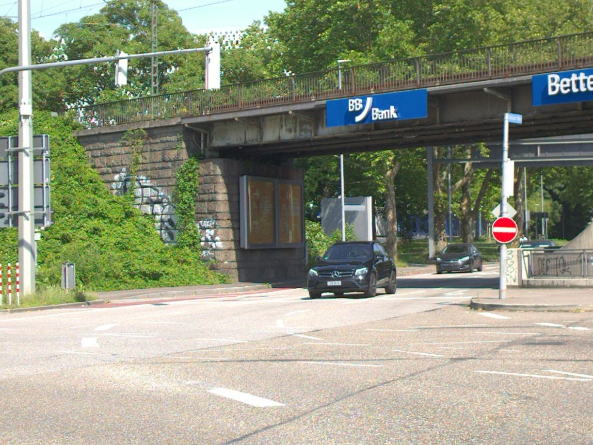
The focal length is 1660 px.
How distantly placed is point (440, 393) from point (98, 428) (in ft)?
9.86

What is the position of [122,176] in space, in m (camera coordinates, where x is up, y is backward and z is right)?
(1.85, -68.11, -7.14)

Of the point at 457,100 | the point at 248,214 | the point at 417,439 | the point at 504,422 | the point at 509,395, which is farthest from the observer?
the point at 248,214

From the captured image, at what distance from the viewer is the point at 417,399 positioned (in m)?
12.7

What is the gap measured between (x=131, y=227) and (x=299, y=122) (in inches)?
323

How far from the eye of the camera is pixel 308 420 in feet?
38.1

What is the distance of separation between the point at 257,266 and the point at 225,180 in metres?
3.79

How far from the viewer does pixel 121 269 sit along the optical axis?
59129 millimetres

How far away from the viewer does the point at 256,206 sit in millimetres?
63843

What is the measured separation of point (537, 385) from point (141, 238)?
164ft

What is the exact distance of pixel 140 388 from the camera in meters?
14.4

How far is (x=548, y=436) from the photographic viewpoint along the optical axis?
1063cm

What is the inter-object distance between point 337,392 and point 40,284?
34.0 meters

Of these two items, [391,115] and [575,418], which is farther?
[391,115]

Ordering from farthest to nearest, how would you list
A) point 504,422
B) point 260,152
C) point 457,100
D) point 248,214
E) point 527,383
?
point 260,152, point 248,214, point 457,100, point 527,383, point 504,422

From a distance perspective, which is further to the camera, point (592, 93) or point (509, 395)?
point (592, 93)

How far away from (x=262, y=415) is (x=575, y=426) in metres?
2.25

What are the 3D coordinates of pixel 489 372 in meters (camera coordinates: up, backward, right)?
(-1.39, -15.56, 1.80)

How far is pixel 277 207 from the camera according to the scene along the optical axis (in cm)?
6608

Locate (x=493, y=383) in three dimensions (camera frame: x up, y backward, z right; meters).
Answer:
(-1.36, -14.19, 1.68)

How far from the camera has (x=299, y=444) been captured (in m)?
10.3

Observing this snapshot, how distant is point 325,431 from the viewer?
35.8 feet

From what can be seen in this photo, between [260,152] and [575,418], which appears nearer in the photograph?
[575,418]
